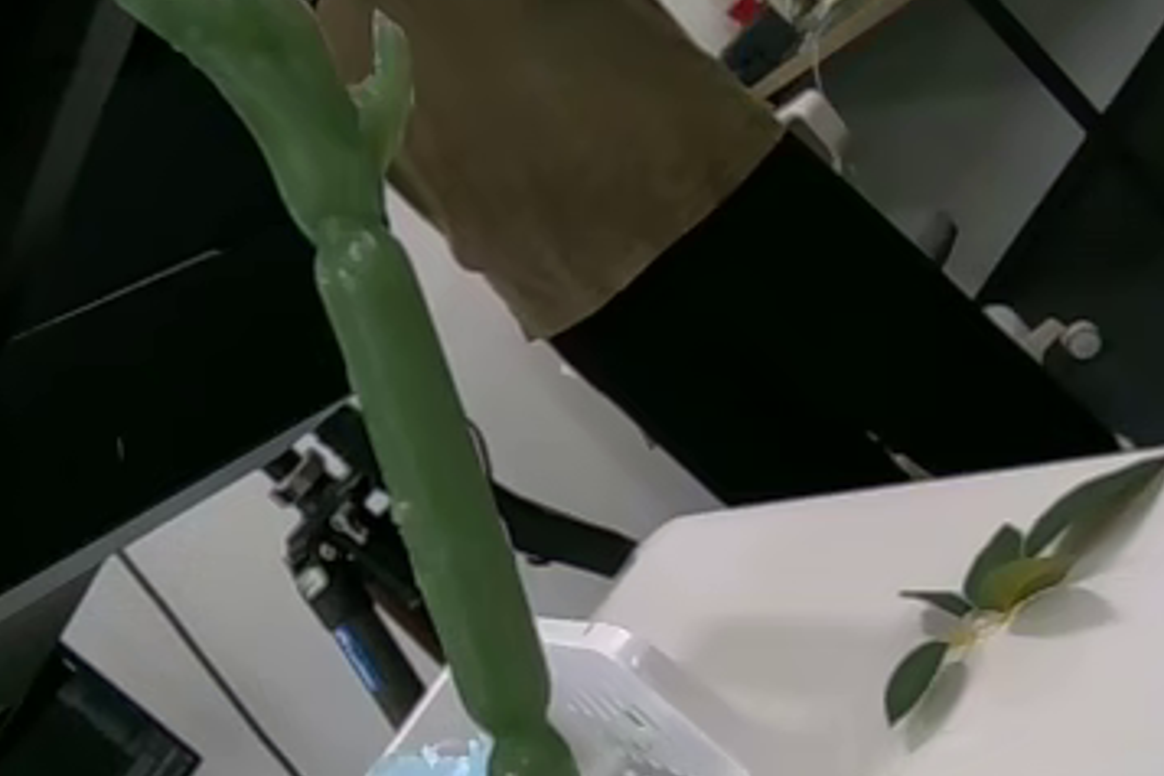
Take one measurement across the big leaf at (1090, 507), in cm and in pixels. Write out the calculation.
True size ≈ 5.8 cm
Opposite edges: (1041, 553), (1143, 460)
Size in pixels = √((1143 − 1041)² + (553 − 460)²) = 138 px
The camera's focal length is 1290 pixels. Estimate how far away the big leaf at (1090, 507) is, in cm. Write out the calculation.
Distance = focal length × true size ÷ size in pixels = 1290 × 5.8 ÷ 138 = 54.2 cm
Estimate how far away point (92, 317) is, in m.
0.119
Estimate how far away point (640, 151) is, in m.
1.317
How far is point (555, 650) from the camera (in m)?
0.626
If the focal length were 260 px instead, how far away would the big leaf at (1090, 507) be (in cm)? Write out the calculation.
Distance = focal length × true size ÷ size in pixels = 260 × 5.8 ÷ 138 = 10.9 cm
